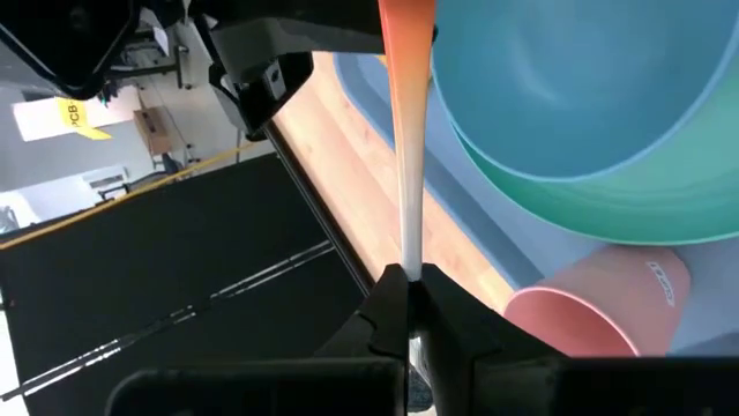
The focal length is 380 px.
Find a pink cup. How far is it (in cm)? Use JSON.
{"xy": [602, 311], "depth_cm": 17.7}
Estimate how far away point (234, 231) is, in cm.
241.3
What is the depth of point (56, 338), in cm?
181.8
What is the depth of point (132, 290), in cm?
204.9
